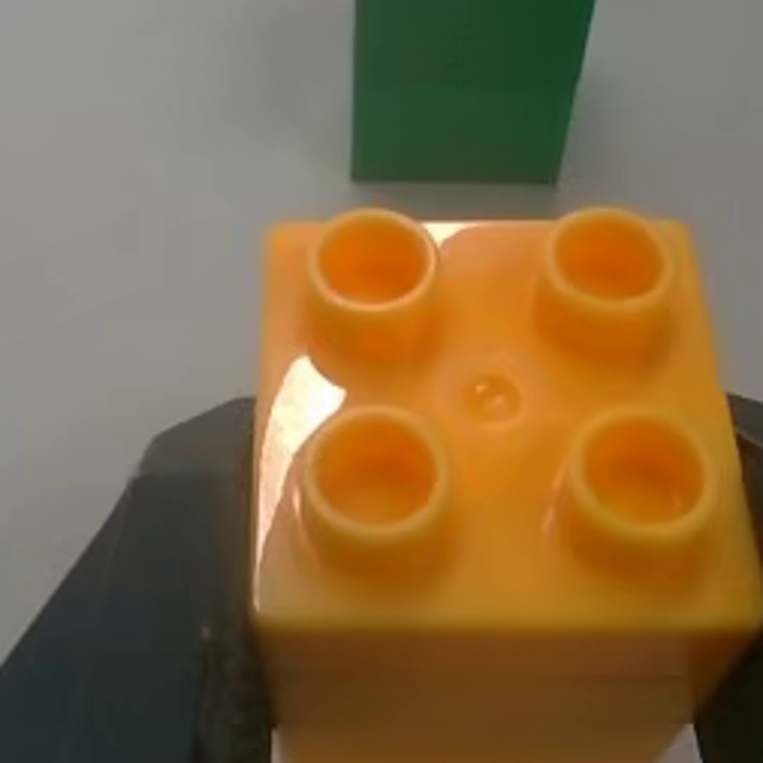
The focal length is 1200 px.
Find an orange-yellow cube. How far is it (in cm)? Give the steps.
Pixel: (508, 565)
Edges: (257, 494), (743, 494)
Apparent size = 743 - 257 = 486 px
True size ~ 3.1 cm
Depth = focal length * true size / apparent size = 1200 * 3.1 / 486 = 7.7 cm
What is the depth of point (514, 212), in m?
0.166
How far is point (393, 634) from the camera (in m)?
0.072
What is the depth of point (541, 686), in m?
0.079
